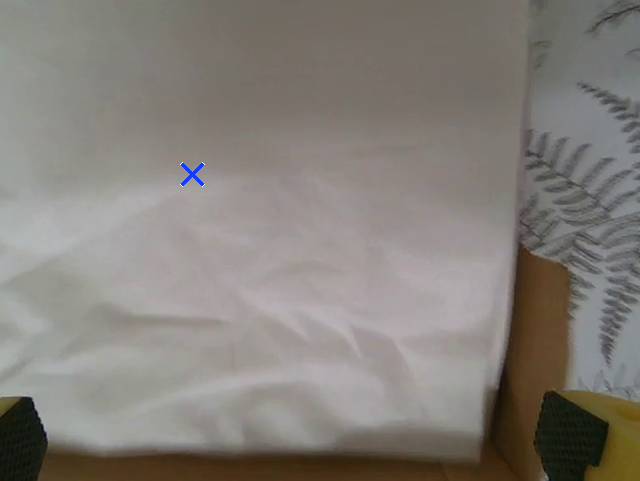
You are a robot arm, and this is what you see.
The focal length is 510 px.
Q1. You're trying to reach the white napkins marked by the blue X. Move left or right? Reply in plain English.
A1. Confirmed: left.

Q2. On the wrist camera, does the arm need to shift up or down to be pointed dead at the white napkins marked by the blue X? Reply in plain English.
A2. Up in the wrist-cam view.

